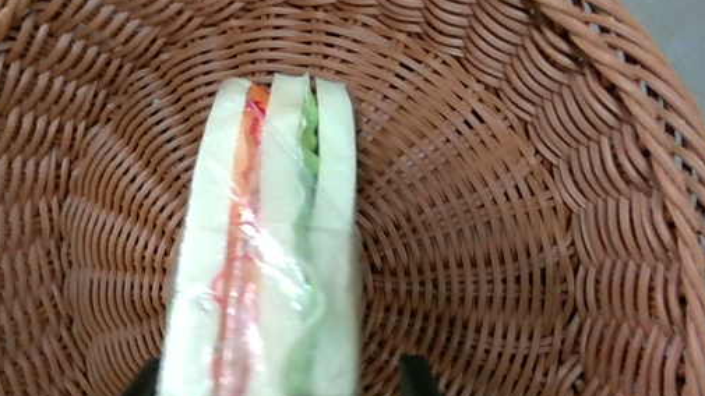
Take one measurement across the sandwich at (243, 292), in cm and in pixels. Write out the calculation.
Physical size: about 4.8 cm
Edge pixels: (173, 284), (356, 305)
Apparent size = sqrt((356 - 173)^2 + (305 - 284)^2) = 184 px
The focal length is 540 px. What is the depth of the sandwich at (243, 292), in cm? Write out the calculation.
Depth = focal length * physical size / apparent size = 540 * 4.8 / 184 = 14.1 cm
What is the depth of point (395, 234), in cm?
21.5
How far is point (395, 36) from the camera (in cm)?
19.7
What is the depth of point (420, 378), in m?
0.137
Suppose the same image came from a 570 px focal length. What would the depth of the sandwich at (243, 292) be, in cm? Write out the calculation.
Depth = focal length * physical size / apparent size = 570 * 4.8 / 184 = 14.9 cm
